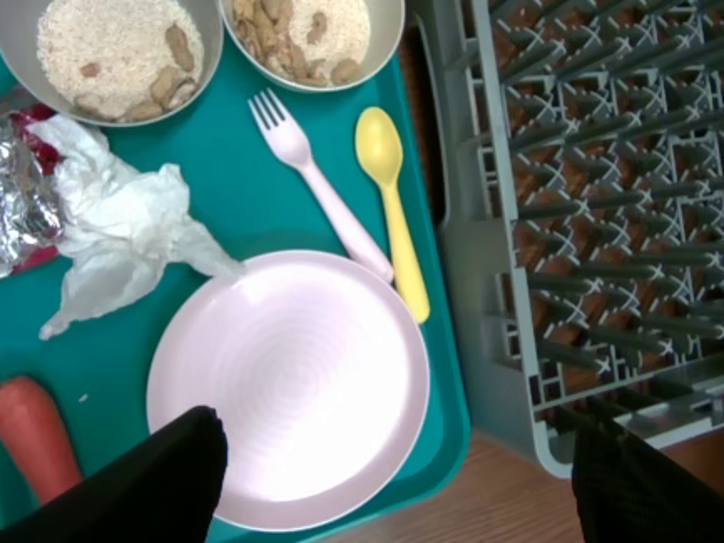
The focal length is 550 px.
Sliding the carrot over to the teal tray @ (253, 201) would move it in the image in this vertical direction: up.
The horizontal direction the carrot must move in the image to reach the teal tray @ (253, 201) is right.
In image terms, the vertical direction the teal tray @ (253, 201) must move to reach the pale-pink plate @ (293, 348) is down.
